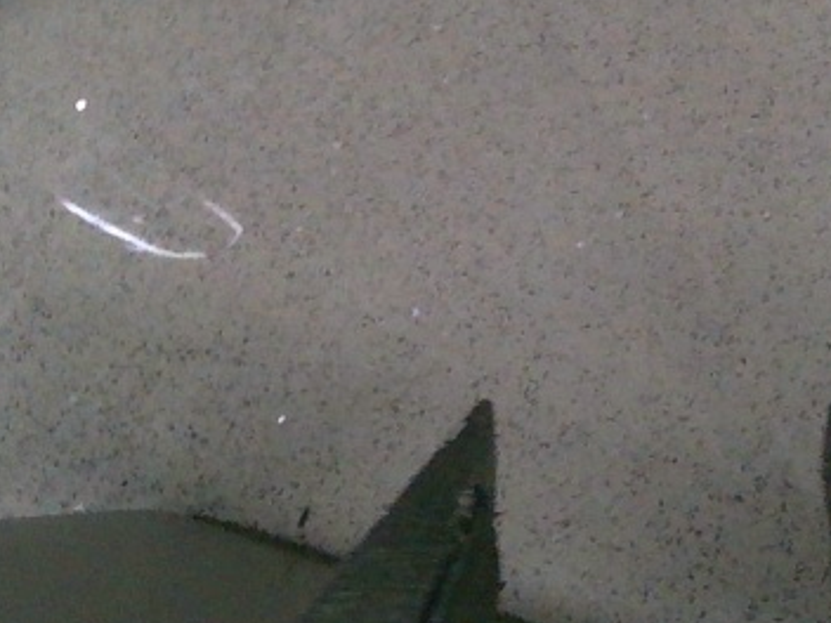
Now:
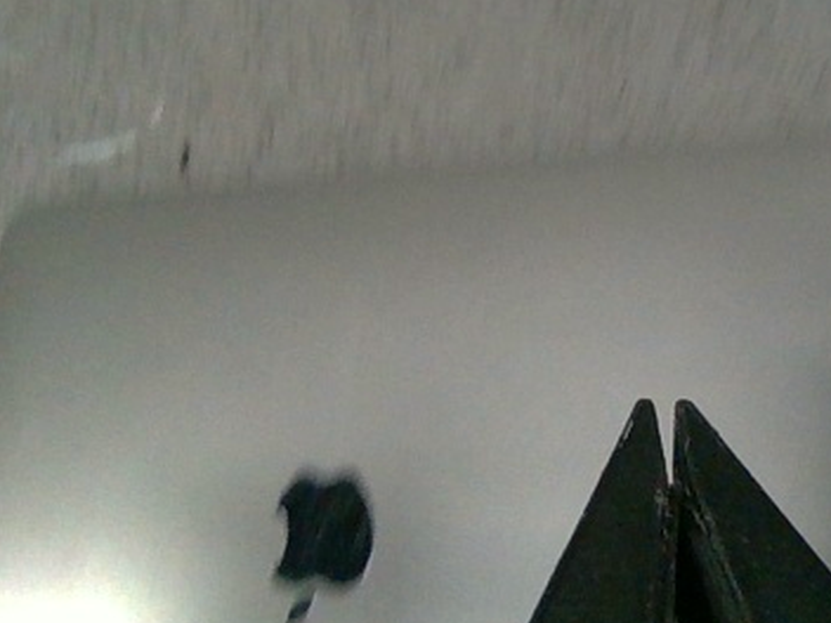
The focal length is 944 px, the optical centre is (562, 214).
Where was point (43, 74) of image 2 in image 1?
[192, 455]
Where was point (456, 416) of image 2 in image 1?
out of view
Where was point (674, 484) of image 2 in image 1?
on the gripper
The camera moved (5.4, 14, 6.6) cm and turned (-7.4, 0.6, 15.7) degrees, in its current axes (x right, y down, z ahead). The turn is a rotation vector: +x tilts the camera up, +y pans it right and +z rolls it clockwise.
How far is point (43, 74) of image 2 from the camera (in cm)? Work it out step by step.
Match in image 1: (192, 455)
Lens distortion: small
Corrected for the turn = (192, 455) rotated by (7.4, -0.6, -15.7) degrees = (253, 420)
Disparity in y = 420 - 74 = 346 px
Pixels from centre = 420 - 214 = 206 px
Depth = (focal length × move down - pixels from centre × move ahead) / disparity = (944 × 14 - 206 × 6.6) / 346 = (13216 - 1359.6) / 346 = 11856.4 / 346 = 34.3 cm
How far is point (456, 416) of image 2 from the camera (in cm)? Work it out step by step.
Match in image 1: out of view, so can't triangulate
Depth ≈ 20.7 cm
